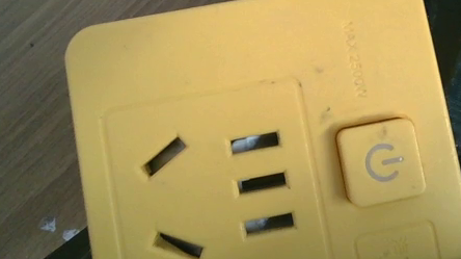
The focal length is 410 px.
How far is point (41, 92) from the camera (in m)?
0.161
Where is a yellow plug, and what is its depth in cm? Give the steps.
Pixel: (269, 161)
Edge pixels: (85, 202), (453, 143)
Size in the image = sqrt((453 - 85)^2 + (202 - 143)^2) = 373 px
Real size: about 5.9 cm
Depth = focal length * real size / size in the image = 410 * 5.9 / 373 = 6.5 cm
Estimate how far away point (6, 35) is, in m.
0.162
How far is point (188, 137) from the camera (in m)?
0.063
